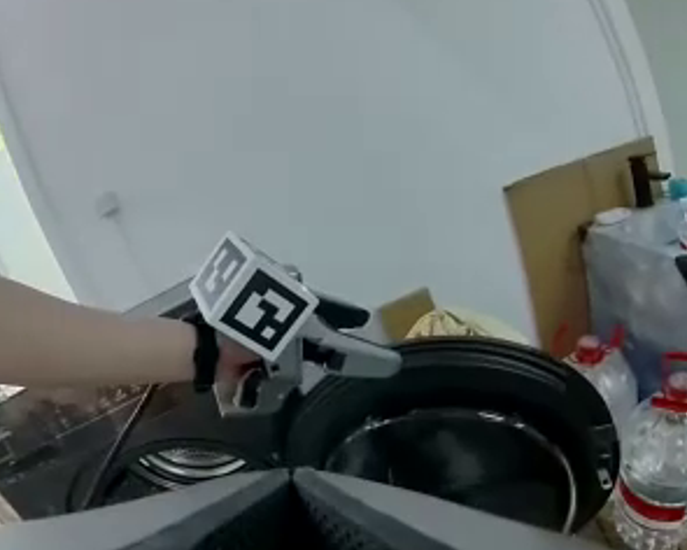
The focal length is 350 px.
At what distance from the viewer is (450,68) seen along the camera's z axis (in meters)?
1.06

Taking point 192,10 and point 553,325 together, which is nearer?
point 192,10

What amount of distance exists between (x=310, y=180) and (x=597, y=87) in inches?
42.02

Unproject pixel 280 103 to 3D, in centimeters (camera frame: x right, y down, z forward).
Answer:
(-19.7, -57.2, 110.1)

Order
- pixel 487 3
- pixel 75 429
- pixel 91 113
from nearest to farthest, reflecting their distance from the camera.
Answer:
1. pixel 75 429
2. pixel 487 3
3. pixel 91 113

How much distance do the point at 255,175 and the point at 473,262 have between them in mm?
814

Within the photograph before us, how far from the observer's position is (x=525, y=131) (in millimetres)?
1102

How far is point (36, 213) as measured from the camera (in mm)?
1224

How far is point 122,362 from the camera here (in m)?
0.23

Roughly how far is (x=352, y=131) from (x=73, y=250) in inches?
49.50

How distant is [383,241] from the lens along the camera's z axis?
3.982 ft

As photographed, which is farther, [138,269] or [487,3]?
[138,269]

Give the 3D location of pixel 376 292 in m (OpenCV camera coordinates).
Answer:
(0.117, 0.062, 1.265)

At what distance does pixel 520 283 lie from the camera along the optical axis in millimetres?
1234

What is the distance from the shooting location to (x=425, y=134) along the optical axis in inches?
44.01

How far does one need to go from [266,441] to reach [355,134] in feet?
3.14

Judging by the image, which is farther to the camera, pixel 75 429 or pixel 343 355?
pixel 75 429

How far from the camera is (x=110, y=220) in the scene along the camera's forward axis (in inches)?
48.19

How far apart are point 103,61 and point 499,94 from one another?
1.43 metres

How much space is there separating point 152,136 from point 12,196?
1.28 meters

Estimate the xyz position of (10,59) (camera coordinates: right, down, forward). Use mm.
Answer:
(-1444, -1012, 1031)

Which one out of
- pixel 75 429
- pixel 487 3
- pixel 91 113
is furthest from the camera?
pixel 91 113

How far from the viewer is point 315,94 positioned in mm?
1092
